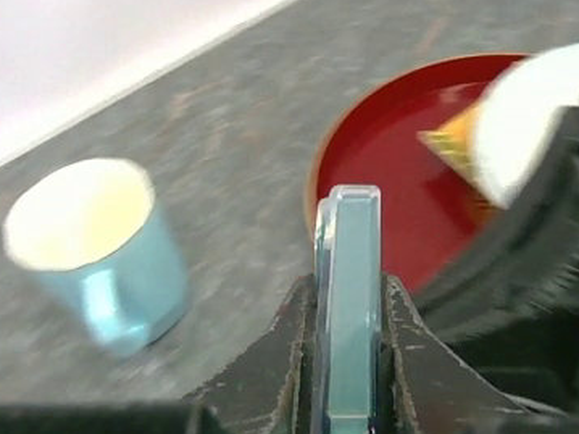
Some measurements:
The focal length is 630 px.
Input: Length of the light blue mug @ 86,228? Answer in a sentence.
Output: Lengthwise, the light blue mug @ 86,228 comes in at around 124 millimetres.
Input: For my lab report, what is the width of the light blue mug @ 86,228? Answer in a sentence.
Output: The light blue mug @ 86,228 has a width of 82 millimetres.
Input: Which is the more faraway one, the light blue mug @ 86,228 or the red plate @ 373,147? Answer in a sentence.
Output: Depth comparison of the light blue mug @ 86,228 and the red plate @ 373,147: the farther is the red plate.
